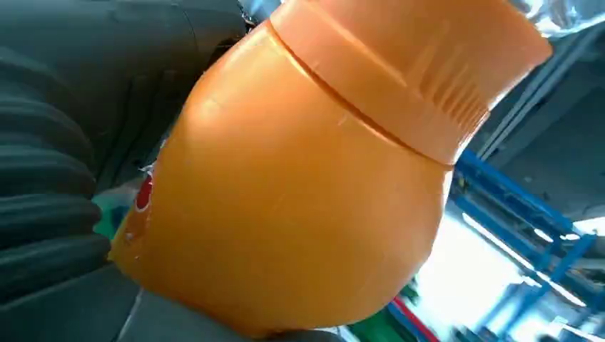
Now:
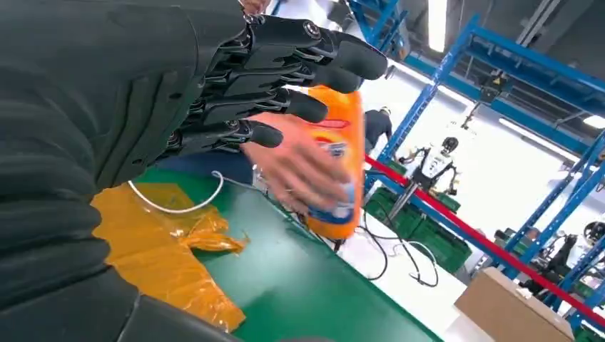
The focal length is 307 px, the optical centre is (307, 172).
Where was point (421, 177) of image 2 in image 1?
hidden
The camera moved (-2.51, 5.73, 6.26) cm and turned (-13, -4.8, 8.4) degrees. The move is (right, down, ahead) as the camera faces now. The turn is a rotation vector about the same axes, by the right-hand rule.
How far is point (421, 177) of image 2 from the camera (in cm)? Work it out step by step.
Same point in image 1: hidden, so can't triangulate
Depth by eye ≈ 397.9 cm
